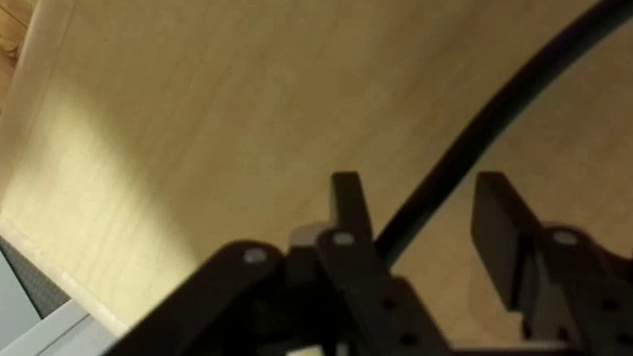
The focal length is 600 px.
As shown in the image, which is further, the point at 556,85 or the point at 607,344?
the point at 556,85

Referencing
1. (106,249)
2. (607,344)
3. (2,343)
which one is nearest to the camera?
(607,344)

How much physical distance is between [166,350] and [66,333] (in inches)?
40.96

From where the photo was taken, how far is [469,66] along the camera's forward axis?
178mm

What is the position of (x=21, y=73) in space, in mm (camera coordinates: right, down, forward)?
(-125, -45, 254)

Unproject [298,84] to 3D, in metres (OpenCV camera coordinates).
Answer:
(-0.006, -0.032, 0.202)

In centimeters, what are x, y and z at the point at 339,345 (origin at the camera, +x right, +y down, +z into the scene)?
(0.4, 2.9, 10.4)

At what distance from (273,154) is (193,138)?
0.111 feet

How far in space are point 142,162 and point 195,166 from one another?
26 millimetres

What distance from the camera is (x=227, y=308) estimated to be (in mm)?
105

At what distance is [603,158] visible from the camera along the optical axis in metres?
0.17

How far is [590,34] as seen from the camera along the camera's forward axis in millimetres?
160

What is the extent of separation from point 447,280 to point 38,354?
3.086 feet

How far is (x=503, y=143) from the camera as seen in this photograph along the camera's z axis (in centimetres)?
18.2

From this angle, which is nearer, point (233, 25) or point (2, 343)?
point (233, 25)

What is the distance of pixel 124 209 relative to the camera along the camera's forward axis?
0.26 meters

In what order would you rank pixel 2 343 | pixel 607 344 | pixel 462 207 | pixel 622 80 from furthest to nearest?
pixel 2 343 > pixel 462 207 > pixel 622 80 > pixel 607 344

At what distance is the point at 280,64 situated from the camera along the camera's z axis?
202mm

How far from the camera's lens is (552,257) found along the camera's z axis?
125 mm

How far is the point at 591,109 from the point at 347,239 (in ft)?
0.29

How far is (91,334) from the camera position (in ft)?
3.43

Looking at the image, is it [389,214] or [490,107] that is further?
[389,214]

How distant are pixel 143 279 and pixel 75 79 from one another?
9.0 cm
